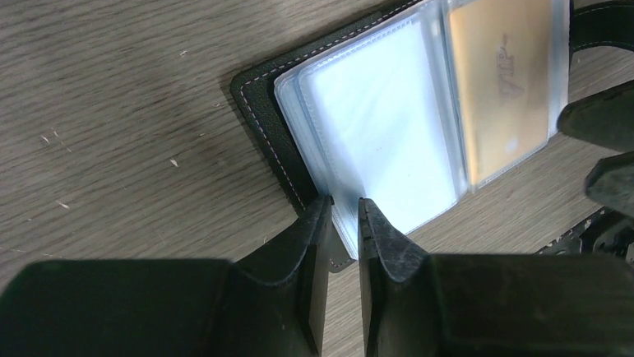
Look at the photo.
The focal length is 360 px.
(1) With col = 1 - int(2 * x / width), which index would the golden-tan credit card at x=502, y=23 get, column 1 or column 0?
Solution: Column 0.
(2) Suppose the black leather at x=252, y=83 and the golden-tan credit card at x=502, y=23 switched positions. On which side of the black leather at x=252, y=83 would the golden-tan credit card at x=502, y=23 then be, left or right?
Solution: Left.
